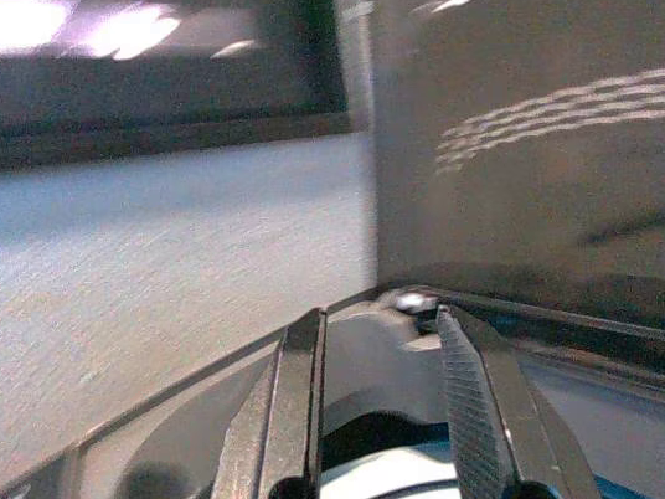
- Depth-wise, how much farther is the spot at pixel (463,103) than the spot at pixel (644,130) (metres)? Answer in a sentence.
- Subtracting the depth of the spot at pixel (644,130) from that of the spot at pixel (463,103) gives 0.080 meters.
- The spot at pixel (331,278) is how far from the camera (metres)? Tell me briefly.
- The spot at pixel (331,278) sits 0.612 meters from the camera.
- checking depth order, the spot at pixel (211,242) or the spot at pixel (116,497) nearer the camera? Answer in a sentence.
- Of the two, the spot at pixel (211,242) and the spot at pixel (116,497), the one nearest the camera is the spot at pixel (116,497).
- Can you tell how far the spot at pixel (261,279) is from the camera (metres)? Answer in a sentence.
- Looking through the camera, the spot at pixel (261,279) is about 0.550 meters away.
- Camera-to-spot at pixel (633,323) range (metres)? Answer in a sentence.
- The distance from the camera to the spot at pixel (633,323) is 0.298 meters.
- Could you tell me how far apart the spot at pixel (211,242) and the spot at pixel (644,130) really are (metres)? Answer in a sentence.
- Taking depth into account, the spot at pixel (211,242) and the spot at pixel (644,130) are 0.381 meters apart.
